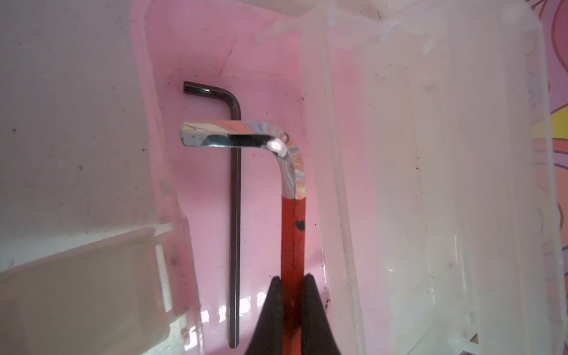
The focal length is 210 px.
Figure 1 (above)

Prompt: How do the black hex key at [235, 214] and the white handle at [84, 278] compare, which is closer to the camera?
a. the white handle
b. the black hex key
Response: a.

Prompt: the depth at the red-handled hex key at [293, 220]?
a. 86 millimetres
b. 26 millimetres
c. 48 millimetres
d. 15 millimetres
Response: a.

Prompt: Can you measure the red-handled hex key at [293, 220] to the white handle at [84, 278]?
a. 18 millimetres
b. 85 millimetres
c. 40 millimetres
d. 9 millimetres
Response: b.

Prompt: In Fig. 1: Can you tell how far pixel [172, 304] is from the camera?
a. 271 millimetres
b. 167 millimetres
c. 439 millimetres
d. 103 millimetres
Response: d.

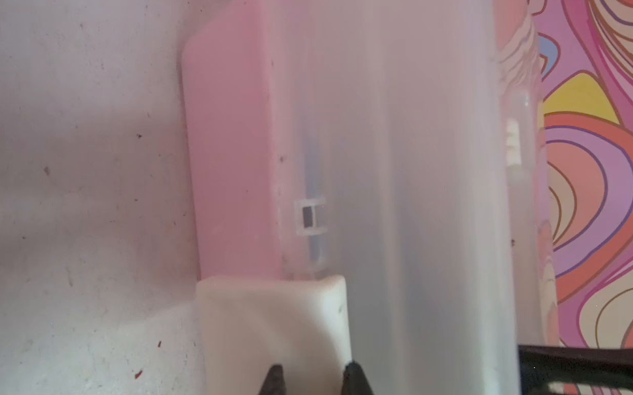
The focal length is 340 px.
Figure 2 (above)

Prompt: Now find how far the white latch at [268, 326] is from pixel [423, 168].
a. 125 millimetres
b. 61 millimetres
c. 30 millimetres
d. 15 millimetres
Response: b.

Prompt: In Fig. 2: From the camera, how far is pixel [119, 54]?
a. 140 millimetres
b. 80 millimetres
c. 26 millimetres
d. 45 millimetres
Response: a.

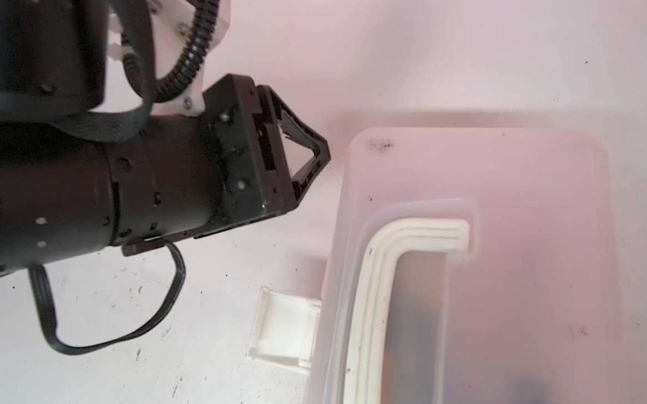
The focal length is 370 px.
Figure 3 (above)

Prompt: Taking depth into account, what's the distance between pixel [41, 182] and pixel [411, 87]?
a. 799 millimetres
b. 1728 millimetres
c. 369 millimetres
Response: c.

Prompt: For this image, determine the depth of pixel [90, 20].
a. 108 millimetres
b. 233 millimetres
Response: a.

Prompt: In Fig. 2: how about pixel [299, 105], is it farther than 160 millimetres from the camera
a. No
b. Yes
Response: a.

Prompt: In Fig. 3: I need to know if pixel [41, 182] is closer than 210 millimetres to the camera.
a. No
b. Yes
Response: b.

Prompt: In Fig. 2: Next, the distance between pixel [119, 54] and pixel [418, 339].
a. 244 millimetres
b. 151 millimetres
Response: b.

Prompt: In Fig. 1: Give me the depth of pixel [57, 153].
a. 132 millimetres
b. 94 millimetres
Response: a.

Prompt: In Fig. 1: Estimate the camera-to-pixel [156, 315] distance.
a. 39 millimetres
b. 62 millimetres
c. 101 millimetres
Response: c.

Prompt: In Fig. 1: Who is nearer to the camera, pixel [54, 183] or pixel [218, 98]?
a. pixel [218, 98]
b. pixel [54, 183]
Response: b.

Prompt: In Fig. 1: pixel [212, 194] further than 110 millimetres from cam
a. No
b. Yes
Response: b.

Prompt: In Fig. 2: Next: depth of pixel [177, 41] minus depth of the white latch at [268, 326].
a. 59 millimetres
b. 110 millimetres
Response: a.

